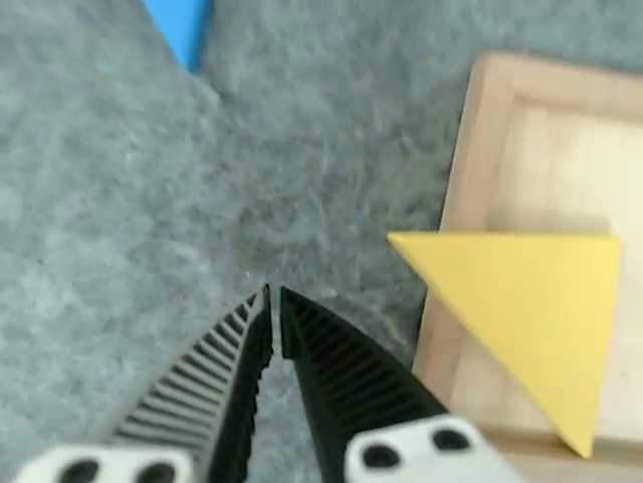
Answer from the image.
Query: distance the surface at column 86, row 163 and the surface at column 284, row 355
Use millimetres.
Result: 76 millimeters
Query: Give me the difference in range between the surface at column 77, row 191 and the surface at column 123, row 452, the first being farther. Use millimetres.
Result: 55 millimeters
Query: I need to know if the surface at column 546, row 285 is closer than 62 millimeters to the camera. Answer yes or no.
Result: no
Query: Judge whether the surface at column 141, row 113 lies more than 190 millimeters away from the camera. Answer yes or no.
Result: no
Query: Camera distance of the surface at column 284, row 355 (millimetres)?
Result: 120 millimeters
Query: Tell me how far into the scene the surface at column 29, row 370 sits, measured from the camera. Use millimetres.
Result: 131 millimeters
